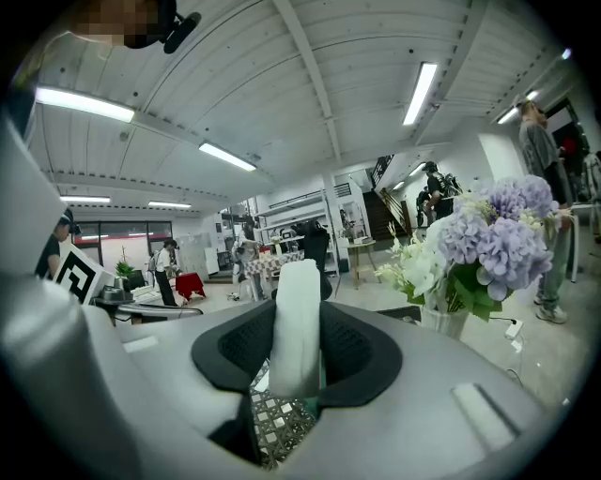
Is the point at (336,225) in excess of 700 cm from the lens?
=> Nope.
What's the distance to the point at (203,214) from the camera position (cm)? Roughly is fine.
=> Around 491 cm.
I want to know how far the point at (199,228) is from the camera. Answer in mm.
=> Around 4919 mm.
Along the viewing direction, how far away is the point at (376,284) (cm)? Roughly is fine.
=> Around 207 cm.
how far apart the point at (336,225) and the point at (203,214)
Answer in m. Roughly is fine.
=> Around 4.93 m.
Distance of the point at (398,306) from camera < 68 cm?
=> Nope.
